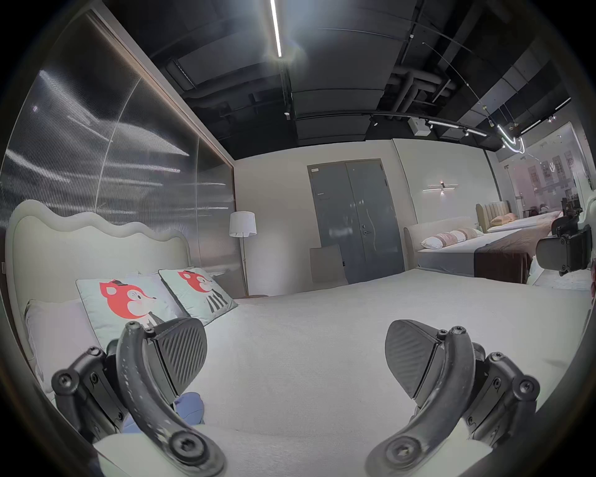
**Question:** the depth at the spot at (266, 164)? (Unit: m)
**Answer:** 3.078m

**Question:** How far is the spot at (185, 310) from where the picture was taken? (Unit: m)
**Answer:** 0.756m

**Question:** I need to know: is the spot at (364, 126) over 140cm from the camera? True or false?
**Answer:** true

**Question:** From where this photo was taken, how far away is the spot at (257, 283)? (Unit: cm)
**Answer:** 281.4cm

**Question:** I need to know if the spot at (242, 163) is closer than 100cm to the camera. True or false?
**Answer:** false

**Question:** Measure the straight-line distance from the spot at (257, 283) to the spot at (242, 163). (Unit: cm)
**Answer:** 225.5cm

